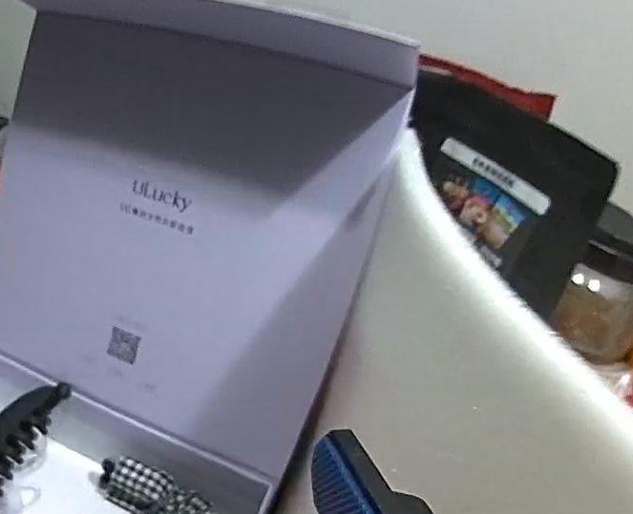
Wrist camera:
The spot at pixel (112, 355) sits 0.32 metres from the camera.
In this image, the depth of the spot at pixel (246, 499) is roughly 0.33 metres.
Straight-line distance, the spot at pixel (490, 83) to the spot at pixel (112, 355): 0.36 metres.
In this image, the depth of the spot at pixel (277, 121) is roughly 0.29 metres.
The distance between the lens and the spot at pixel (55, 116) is 0.31 metres.
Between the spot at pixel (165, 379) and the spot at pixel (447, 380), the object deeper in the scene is the spot at pixel (165, 379).
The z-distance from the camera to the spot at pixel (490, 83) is 0.46 metres.
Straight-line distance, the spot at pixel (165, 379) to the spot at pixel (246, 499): 0.09 metres.
